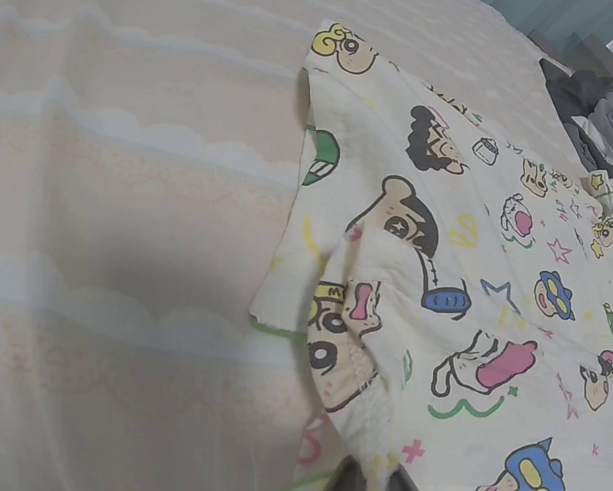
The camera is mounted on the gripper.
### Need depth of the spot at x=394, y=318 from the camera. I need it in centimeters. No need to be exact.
9 cm

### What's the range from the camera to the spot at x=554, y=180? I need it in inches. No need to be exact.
10 in

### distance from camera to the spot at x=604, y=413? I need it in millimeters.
101 mm

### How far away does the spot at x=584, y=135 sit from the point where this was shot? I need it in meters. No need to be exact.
0.39 m

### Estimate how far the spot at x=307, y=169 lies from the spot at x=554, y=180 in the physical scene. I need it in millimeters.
271 mm

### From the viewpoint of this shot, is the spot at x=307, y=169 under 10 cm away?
No

